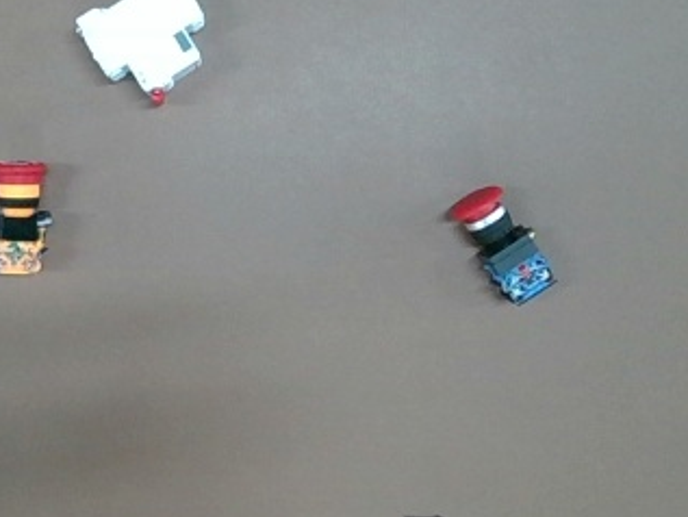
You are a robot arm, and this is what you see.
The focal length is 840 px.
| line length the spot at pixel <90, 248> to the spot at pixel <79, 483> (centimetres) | 17.2 |
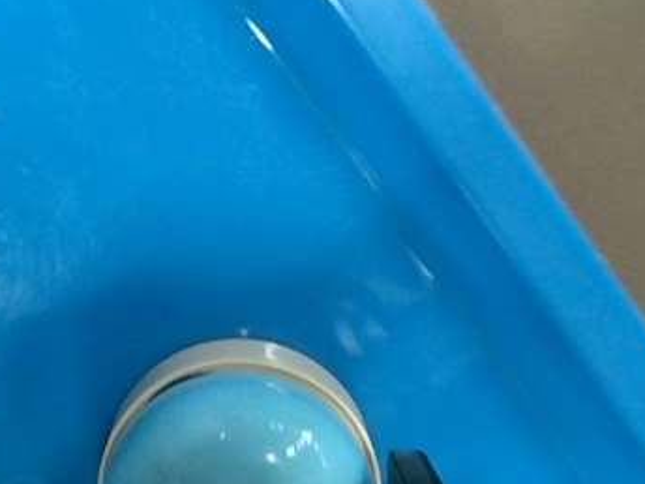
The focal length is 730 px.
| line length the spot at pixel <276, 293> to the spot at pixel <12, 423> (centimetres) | 7.2 |
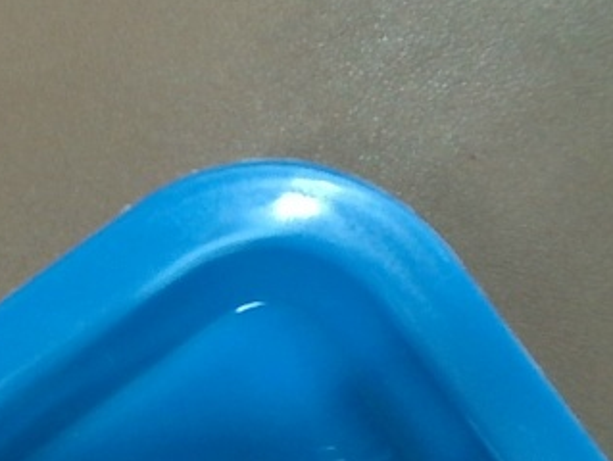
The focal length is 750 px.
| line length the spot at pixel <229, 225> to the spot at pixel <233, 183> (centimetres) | 0.7 |
